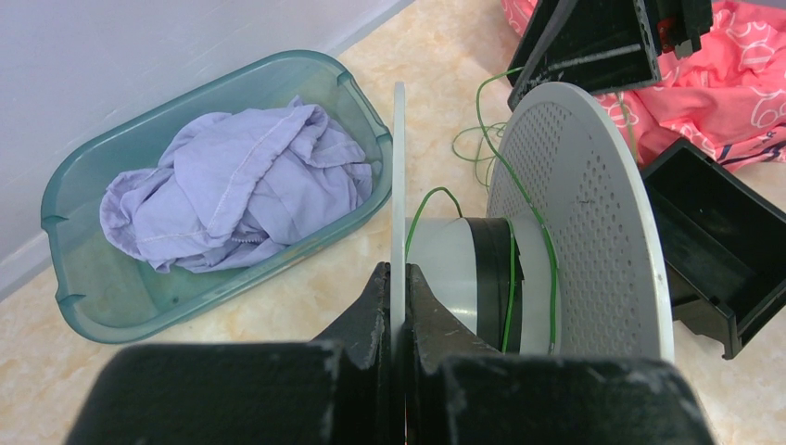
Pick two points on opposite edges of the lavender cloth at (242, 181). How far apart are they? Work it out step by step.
True size ~ 28.0 cm
Opposite edges: (118, 248), (342, 129)
Apparent size = sqrt((342 - 118)**2 + (248 - 129)**2) = 254 px
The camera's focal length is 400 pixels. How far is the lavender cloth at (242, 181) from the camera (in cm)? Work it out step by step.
Depth = focal length * true size / apparent size = 400 * 28.0 / 254 = 44.1 cm
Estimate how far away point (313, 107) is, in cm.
45.8
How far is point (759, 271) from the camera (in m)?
0.414
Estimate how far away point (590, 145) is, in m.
0.128
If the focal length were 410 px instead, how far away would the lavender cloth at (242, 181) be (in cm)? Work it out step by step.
Depth = focal length * true size / apparent size = 410 * 28.0 / 254 = 45.2 cm
